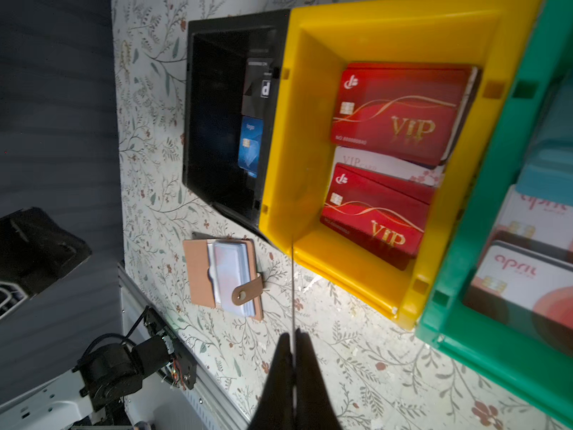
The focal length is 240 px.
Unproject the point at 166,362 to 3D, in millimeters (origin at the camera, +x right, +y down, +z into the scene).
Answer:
(-250, 288, 523)

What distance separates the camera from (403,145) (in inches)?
6.74

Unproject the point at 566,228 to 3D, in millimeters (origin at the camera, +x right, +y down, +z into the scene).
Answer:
(158, 7, 128)

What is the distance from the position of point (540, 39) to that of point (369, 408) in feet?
0.966

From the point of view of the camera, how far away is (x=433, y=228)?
0.117 metres

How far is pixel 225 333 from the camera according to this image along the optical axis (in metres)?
0.403

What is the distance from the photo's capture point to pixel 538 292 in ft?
0.453

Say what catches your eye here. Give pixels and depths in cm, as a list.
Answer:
- red stacks [392,112]: 17.2 cm

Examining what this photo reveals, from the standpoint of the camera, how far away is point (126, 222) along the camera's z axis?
0.622m

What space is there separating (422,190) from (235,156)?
20.7 centimetres

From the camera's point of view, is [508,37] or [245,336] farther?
[245,336]

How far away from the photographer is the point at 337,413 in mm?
273

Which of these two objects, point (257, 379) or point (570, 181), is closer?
point (570, 181)

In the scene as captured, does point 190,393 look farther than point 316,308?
Yes

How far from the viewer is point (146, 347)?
0.505 meters

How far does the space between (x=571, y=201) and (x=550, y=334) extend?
7.9 centimetres

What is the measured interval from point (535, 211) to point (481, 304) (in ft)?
0.222

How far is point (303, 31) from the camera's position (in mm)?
148
